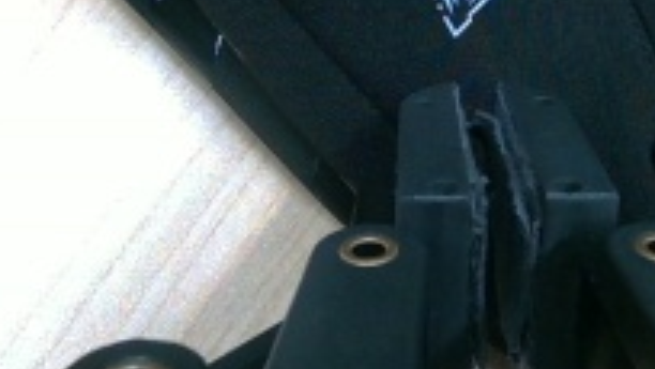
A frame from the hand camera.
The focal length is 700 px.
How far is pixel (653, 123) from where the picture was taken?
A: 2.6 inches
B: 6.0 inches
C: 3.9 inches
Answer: C
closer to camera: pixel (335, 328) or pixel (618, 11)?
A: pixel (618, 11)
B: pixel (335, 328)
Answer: B
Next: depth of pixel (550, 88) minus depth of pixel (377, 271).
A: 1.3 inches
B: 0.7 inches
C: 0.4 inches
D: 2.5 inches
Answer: A
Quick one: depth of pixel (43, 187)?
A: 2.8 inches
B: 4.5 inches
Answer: B
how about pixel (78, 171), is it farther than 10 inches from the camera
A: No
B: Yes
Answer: A
